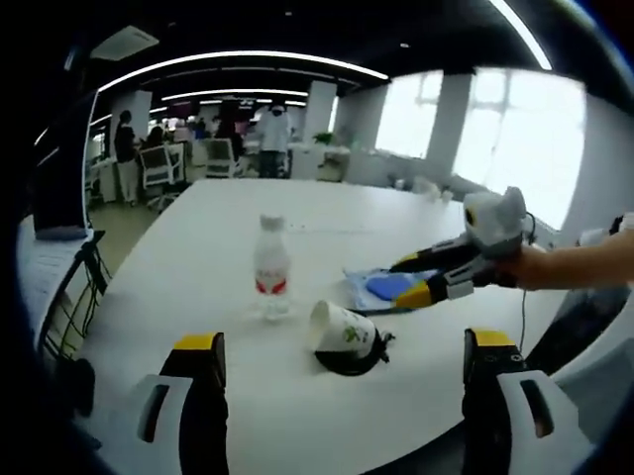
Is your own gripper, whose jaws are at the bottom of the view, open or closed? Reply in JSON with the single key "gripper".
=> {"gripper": "open"}
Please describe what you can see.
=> A white table in an office holds a bottle, a paper cup on its side with something black beside it, and a blue and white packet, while an arm reaches in from the right with a yellow-tipped gripper and people stand in the background.
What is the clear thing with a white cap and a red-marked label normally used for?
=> Holding a drink
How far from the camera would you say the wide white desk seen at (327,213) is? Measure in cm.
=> 75.1
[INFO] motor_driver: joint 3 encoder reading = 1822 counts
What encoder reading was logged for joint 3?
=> The logged encoder reading for joint 3 was 1822 counts.
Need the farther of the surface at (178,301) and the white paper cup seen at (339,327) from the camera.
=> surface at (178,301)
